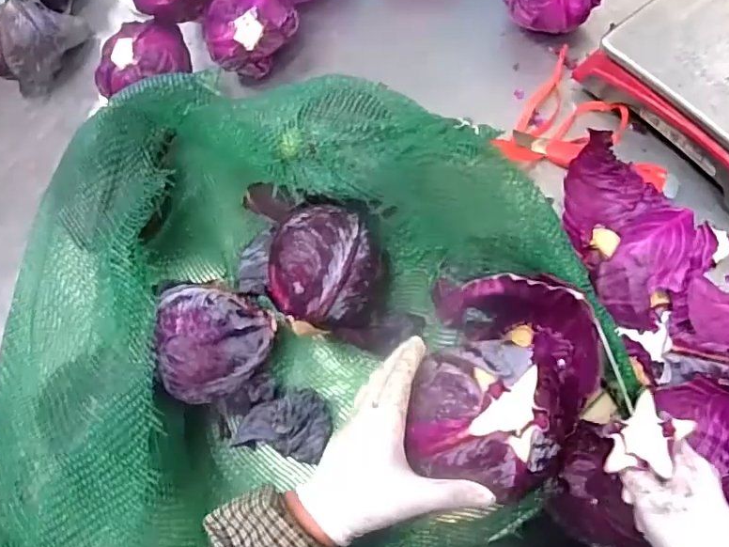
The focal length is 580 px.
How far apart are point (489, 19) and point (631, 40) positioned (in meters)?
0.218

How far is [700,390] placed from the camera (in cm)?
44.2

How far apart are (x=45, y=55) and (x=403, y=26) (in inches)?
22.04

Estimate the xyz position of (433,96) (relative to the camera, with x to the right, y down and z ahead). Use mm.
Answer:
(77, -202, 635)

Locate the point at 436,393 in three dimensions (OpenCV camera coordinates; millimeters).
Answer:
(48, 82, 385)

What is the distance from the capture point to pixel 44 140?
0.756 meters

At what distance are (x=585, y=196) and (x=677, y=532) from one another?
1.073 feet

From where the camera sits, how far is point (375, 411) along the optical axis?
388 mm

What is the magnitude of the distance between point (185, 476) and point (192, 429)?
0.053 m

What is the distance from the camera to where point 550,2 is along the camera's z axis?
561 mm

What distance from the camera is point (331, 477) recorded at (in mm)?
375

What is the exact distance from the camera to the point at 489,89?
24.33 inches

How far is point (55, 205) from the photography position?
52.8cm

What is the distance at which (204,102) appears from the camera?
50.3 centimetres

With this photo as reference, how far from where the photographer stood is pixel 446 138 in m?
0.454

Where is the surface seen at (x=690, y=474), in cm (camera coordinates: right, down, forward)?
(21.0, 13.8, 32.0)
